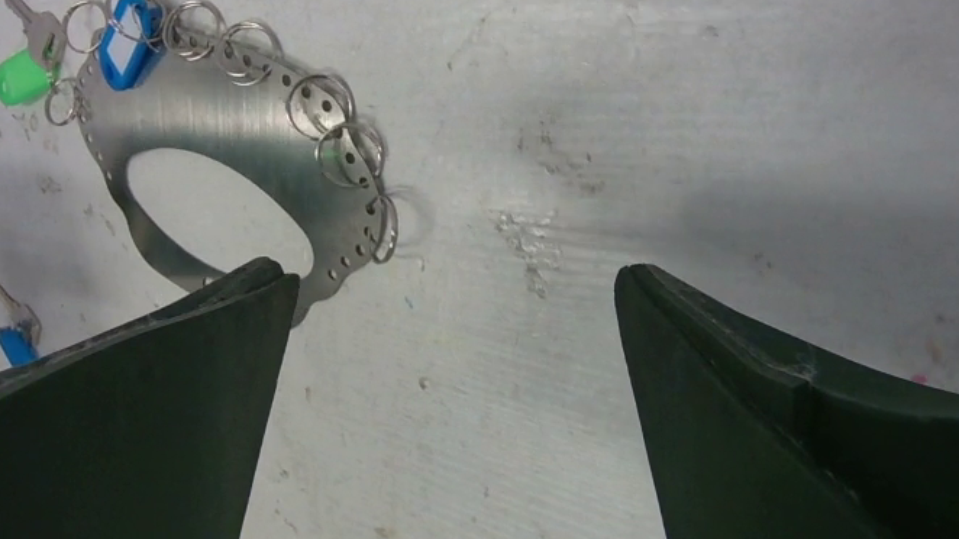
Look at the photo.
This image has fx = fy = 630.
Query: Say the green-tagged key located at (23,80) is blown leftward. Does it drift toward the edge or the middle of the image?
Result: The edge
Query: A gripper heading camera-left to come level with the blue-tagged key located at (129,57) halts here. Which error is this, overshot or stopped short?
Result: Stopped short
